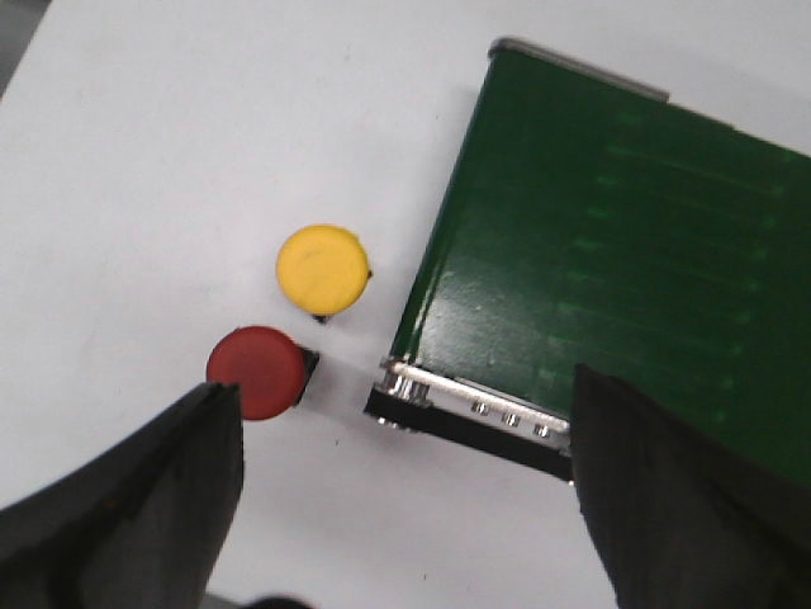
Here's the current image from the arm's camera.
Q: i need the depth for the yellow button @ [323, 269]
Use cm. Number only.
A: 25.7
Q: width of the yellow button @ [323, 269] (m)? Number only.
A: 0.038
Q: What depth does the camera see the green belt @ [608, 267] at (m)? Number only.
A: 0.271
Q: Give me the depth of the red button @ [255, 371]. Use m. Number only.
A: 0.251
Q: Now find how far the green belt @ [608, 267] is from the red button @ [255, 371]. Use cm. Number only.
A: 15.6
